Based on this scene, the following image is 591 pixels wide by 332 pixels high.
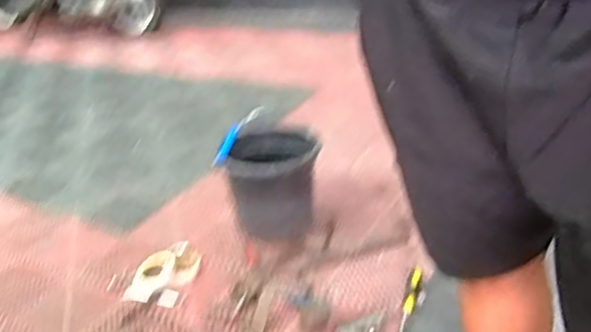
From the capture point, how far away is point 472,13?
492 mm

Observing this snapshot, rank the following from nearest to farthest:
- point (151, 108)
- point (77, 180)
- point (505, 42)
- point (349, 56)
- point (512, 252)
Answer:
point (505, 42) < point (512, 252) < point (77, 180) < point (151, 108) < point (349, 56)

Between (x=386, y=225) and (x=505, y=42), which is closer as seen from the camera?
(x=505, y=42)

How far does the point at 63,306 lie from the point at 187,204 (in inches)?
19.64

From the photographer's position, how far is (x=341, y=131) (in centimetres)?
221.8

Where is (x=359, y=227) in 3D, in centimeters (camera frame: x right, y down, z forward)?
(16.5, 16.2, 162.9)

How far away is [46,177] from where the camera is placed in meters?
2.064

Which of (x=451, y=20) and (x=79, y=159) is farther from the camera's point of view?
(x=79, y=159)

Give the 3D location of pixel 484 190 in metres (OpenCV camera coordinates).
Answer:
(0.184, 0.024, 0.621)

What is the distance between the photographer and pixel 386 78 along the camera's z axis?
579 millimetres

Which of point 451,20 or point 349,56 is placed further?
point 349,56

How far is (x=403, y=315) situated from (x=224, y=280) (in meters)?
0.424

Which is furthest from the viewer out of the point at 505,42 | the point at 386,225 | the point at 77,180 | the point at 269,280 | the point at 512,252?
the point at 77,180

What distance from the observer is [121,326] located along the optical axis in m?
1.298

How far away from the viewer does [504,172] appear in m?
0.601

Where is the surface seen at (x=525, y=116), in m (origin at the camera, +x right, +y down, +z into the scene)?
(0.178, -0.039, 0.496)

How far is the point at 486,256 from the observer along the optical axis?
70.5cm

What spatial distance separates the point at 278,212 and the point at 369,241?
246 millimetres

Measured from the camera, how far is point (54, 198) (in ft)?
6.258

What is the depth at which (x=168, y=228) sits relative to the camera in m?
1.653

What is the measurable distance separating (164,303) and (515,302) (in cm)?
83.4

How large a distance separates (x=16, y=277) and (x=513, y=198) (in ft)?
4.293

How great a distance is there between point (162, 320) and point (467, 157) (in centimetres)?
92.2
